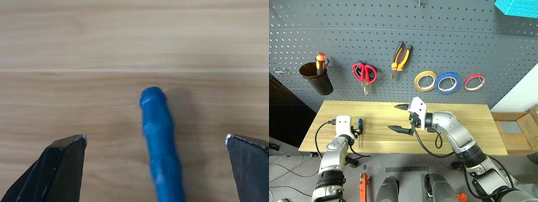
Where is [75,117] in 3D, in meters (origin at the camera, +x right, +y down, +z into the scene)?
(-0.038, 0.011, 0.165)

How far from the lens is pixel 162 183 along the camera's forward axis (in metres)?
0.125

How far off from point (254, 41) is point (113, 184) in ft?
0.444

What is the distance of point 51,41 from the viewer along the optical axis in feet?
0.664

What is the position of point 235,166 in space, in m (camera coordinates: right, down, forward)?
(0.039, 0.025, 0.096)

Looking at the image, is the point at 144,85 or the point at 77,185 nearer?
the point at 77,185

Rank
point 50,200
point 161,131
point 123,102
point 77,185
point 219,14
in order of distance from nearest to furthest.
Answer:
point 50,200 → point 77,185 → point 161,131 → point 123,102 → point 219,14

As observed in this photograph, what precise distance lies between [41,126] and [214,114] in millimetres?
110

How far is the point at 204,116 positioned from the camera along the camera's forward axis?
154 millimetres

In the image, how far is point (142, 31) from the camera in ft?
0.642

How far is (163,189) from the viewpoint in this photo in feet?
0.405

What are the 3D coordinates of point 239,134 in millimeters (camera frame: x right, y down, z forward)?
(61, 19, 146)

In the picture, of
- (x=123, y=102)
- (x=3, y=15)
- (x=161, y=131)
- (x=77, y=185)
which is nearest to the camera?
(x=77, y=185)

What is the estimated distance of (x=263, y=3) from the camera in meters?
0.196

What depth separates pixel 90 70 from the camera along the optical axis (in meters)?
0.183

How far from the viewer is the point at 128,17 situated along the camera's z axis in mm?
205

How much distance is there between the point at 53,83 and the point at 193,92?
0.315 feet

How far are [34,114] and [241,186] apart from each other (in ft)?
0.440

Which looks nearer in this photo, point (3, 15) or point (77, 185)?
point (77, 185)

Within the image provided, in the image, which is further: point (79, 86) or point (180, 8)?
point (180, 8)

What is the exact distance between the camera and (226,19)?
19.2cm

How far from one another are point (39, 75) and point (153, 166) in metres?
0.110

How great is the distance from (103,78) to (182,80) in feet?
0.175
